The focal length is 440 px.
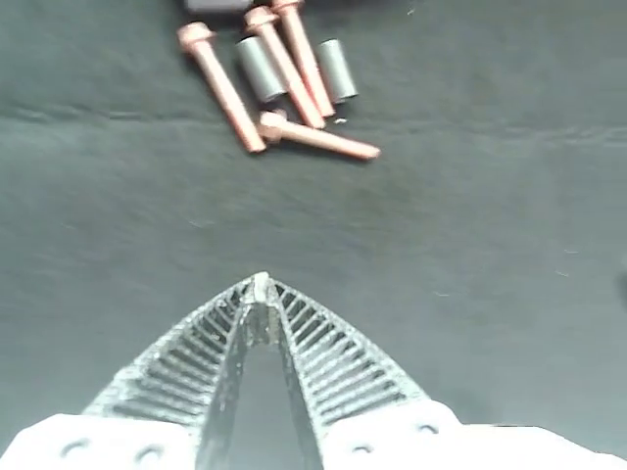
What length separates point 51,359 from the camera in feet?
0.756

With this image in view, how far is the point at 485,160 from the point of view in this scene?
301mm

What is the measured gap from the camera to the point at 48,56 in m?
0.239

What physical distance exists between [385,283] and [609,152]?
20.2 centimetres

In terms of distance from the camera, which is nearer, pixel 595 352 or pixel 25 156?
pixel 25 156

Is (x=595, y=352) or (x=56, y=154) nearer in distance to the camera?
(x=56, y=154)

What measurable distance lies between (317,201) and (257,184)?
1.50 inches

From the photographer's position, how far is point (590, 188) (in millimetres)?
322

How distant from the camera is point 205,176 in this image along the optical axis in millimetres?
256

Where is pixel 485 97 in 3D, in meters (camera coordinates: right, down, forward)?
(0.122, -0.089, 0.303)

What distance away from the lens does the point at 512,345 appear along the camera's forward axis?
30.2 cm

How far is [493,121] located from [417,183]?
2.83 inches

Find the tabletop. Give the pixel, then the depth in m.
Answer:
(470, 245), 0.296 m

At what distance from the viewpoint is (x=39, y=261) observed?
23.2cm

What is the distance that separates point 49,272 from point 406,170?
21.3 centimetres

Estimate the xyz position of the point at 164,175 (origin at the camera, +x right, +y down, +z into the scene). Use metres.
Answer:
(-0.079, -0.030, 0.251)

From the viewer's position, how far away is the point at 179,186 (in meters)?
0.252
